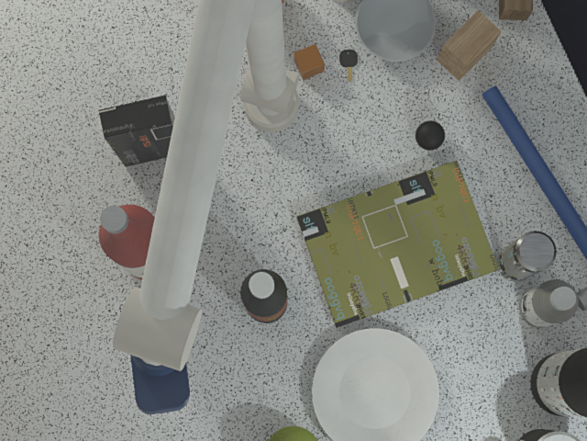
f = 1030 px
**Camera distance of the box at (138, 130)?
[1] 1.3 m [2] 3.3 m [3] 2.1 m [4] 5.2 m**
1

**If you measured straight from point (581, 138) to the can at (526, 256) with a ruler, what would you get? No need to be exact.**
0.3 m.

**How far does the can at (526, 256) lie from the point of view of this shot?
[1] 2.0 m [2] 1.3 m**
2

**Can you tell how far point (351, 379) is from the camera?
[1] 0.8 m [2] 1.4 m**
2

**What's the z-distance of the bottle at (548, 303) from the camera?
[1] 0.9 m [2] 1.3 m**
2

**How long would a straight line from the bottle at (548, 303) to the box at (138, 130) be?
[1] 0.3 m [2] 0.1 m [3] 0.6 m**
3

